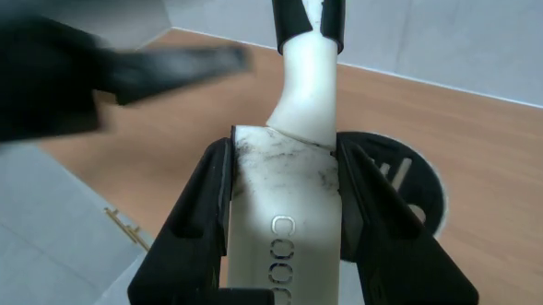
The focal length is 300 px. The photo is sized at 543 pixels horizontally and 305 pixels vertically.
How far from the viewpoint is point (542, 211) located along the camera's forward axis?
0.432 metres

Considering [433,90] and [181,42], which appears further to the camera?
[181,42]

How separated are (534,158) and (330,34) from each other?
548 mm

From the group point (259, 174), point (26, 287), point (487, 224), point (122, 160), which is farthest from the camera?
point (26, 287)

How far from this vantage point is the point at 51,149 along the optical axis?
2.325 feet

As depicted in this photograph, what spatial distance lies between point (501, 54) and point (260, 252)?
25.59 inches

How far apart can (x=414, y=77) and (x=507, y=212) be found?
350mm

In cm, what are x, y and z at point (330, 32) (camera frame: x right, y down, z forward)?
(2.4, -4.9, 12.4)

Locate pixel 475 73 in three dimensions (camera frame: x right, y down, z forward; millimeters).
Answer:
(400, -156, 601)

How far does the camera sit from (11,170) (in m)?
0.791

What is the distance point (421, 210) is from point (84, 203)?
3.495ft

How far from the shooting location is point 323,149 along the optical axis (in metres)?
0.119

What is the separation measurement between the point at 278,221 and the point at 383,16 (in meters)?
0.641

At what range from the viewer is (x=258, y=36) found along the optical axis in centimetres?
85.0

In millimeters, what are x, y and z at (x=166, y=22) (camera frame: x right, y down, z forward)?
(-361, -447, 1020)

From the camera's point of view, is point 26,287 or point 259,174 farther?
point 26,287

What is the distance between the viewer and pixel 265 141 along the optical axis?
0.119 metres

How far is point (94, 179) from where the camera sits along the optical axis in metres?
0.612

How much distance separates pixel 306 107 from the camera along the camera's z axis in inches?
4.71

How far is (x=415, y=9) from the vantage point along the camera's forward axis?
1.922ft

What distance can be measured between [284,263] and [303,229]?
0.014 meters

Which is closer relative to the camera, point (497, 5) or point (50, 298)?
point (497, 5)

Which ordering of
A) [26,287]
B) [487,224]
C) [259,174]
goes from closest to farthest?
[259,174] < [487,224] < [26,287]
